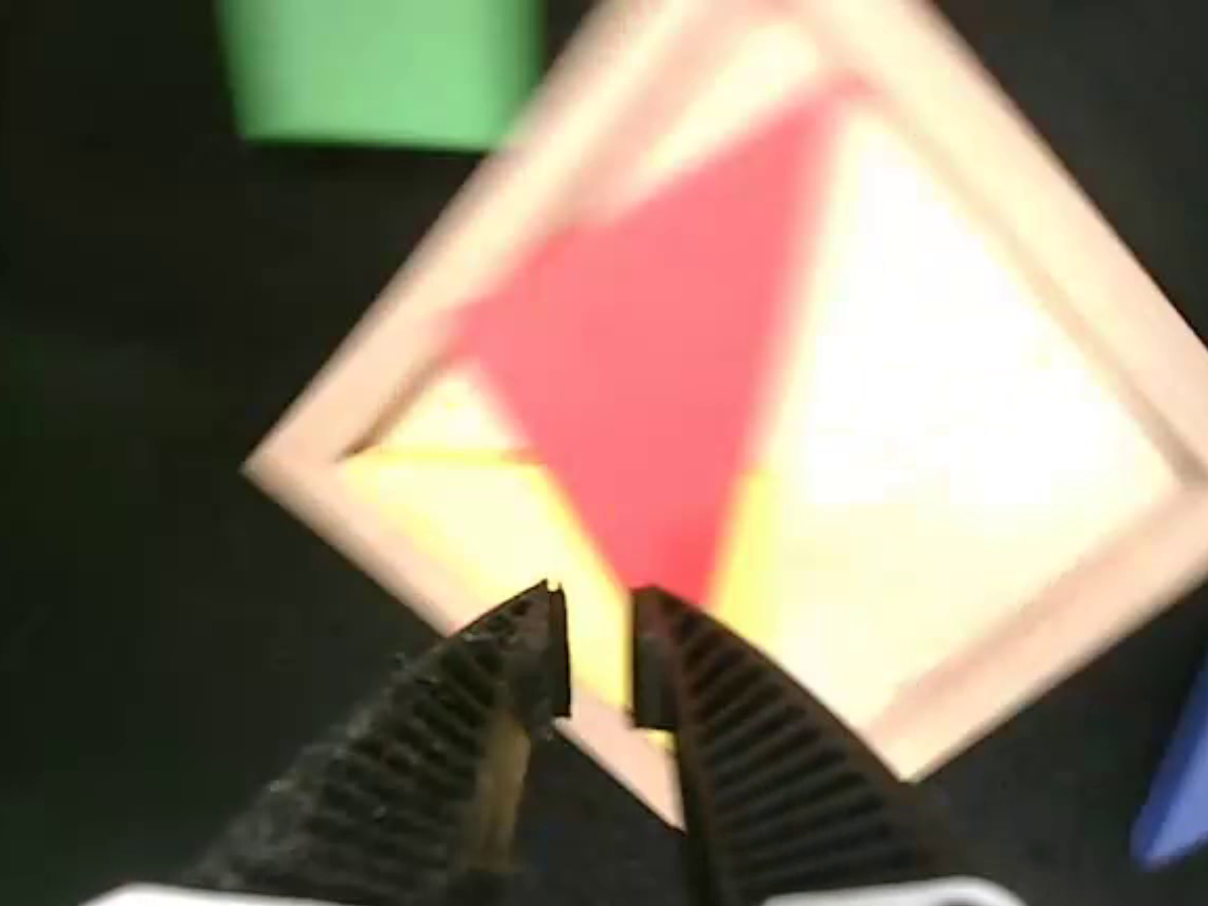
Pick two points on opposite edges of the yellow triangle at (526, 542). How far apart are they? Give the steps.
Real size ≈ 2.4 cm
Edge pixels: (469, 597), (565, 506)
Size in pixels = √((565 − 469)² + (597 − 506)²) = 132 px
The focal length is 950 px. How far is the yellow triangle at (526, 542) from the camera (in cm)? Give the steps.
Distance from the camera = focal length × real size ÷ size in pixels = 950 × 2.4 ÷ 132 = 17.3 cm
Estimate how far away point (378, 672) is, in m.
0.175
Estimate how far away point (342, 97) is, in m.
0.135
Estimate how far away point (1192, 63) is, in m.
0.142
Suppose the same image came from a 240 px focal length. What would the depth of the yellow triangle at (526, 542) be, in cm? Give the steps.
Distance from the camera = focal length × real size ÷ size in pixels = 240 × 2.4 ÷ 132 = 4.4 cm
